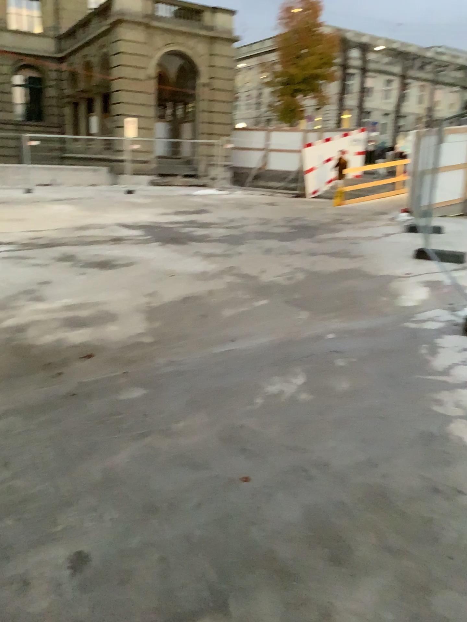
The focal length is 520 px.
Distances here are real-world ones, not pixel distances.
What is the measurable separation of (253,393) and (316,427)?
0.56 m

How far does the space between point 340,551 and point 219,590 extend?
502 mm

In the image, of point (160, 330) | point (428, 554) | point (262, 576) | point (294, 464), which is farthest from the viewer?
point (160, 330)

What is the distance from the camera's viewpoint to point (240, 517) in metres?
2.19

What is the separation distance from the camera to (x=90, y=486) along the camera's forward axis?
2.39 meters

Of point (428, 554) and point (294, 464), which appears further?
point (294, 464)

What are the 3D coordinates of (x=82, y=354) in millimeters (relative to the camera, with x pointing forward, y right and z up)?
(3967, -1151, -389)

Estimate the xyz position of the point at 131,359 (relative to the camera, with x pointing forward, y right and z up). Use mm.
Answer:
(3895, -764, -419)

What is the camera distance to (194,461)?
2.60 m

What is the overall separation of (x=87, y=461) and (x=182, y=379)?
3.58 ft

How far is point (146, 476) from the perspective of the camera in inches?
97.2

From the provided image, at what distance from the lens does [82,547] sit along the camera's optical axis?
2018mm

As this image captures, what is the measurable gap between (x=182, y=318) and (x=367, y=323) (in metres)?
1.72

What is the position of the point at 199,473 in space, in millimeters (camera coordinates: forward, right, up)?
(2494, -160, -820)

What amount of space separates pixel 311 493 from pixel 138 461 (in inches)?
34.0

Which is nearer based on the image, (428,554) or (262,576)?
(262,576)

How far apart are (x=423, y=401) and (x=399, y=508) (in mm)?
1165

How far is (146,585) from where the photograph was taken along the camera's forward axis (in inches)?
72.4

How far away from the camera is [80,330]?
14.8ft

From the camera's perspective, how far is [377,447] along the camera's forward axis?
2.74 metres

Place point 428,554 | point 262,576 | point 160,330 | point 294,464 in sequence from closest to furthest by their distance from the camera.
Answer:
point 262,576
point 428,554
point 294,464
point 160,330

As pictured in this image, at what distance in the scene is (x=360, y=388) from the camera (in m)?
3.45
